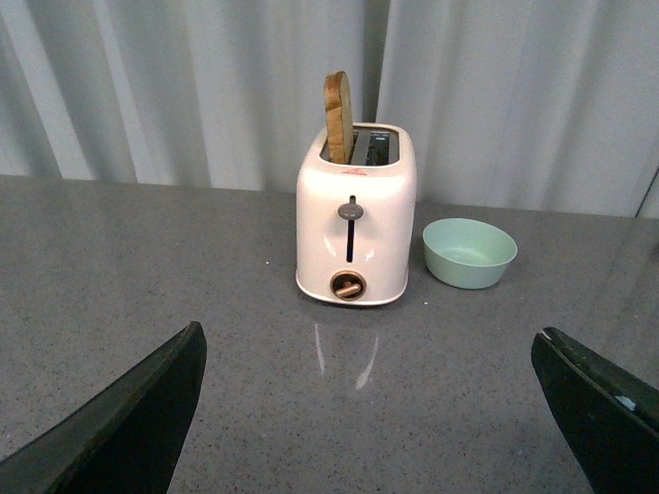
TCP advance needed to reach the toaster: 0.283 m.
